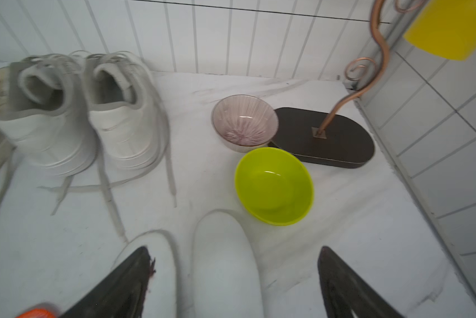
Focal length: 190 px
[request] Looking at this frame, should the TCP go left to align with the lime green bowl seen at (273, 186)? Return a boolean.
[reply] false
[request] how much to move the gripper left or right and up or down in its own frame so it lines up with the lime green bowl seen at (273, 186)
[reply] right by 6.3 cm, down by 10.1 cm
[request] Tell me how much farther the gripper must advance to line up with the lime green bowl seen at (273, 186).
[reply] 19.0 cm
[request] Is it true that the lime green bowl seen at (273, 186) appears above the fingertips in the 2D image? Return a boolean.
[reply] true
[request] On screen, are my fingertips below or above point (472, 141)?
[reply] below
